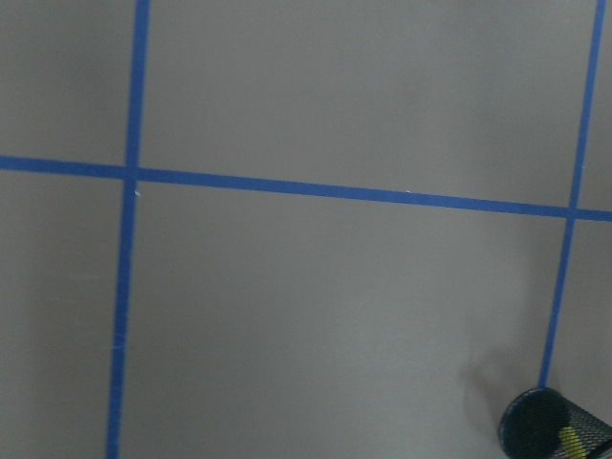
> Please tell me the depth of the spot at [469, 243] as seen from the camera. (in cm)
40.8
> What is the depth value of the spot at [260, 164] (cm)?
35.7
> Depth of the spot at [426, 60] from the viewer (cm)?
37.7
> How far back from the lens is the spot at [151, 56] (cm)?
33.0
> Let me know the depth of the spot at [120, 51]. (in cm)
32.5
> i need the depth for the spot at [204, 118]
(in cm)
34.3
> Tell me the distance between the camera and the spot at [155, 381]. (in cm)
36.0
